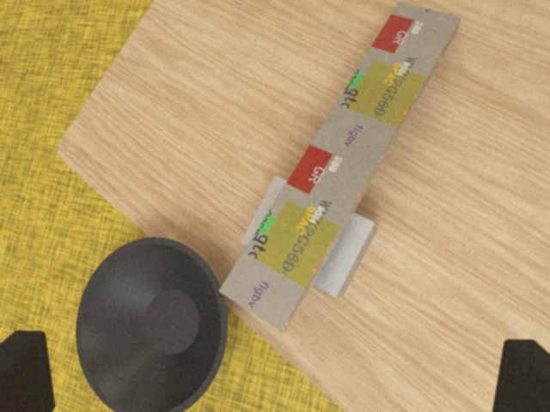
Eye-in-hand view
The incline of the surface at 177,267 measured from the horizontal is 42°.
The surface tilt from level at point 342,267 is 0°.
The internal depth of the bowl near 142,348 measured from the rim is 0.03 meters.
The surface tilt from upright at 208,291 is 45°.
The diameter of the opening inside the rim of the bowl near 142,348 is 0.12 meters.
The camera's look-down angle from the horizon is 69°.
